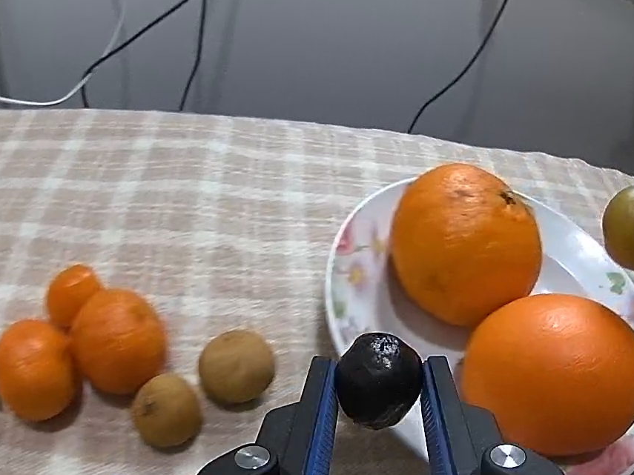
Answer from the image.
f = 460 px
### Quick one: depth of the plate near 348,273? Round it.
I'd say 19 cm.

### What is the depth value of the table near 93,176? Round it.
Roughly 22 cm.

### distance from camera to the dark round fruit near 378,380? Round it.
Looks like 11 cm.

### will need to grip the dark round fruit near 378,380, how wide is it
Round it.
I'd say 2 cm.

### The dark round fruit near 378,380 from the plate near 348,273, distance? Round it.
It comes to 8 cm.

